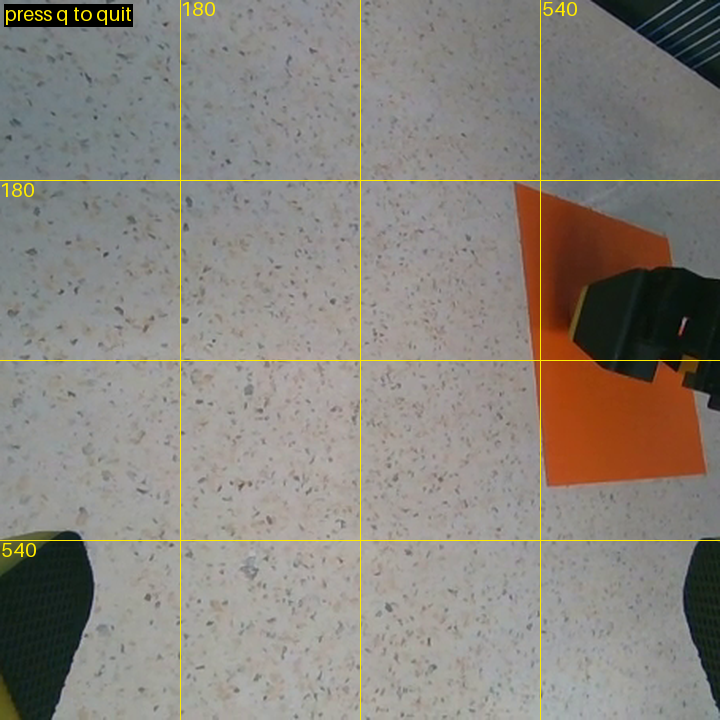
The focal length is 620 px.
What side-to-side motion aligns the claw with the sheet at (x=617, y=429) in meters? 0.157 m right
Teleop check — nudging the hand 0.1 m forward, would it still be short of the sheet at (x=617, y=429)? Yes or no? Yes
